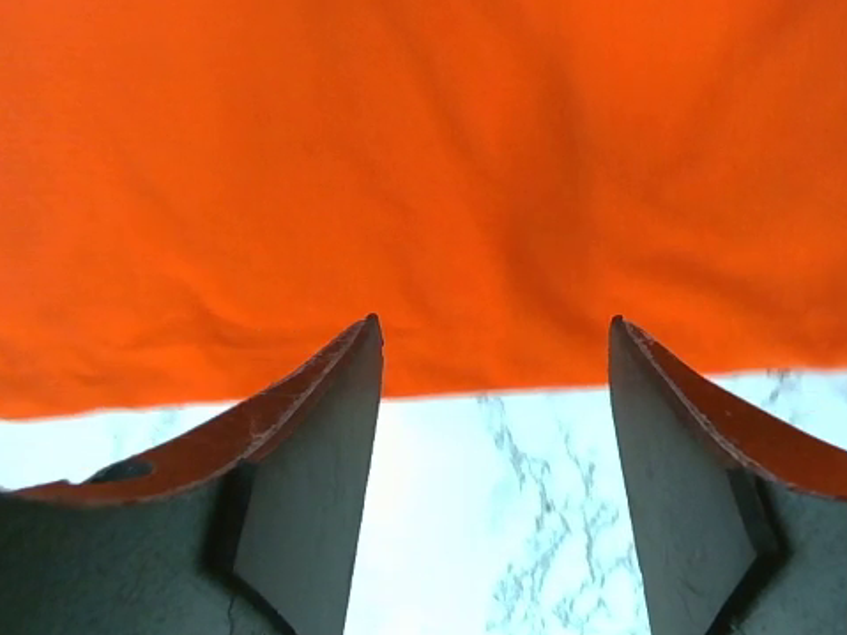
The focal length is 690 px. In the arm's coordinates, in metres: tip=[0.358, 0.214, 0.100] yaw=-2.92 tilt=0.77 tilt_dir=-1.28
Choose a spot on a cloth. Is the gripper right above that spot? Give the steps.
Cloth: at (499, 85)
Spot straight below the gripper: (512, 280)
Offset right in the image ≈ -0.004 m
Offset up in the image ≈ 0.063 m
Image right, in the arm's axes = (cos(yaw), sin(yaw)) = (cos(-2.92), sin(-2.92)) = (-0.976, -0.220)
Image up, in the arm's axes = (-sin(yaw), cos(yaw)) = (0.220, -0.976)
Move = offset right × image right + offset up × image up = -0.004 × (-0.976, -0.220) + 0.063 × (0.220, -0.976) = (0.018, -0.061) m
Target = tip + move = (0.358, 0.214) + (0.018, -0.061) = (0.376, 0.153) m
Length of the move = √(0.018² + (-0.061)²) = 0.064 m
Lined up (within 0.02 m)? 0.064 ≥ 0.02, so no
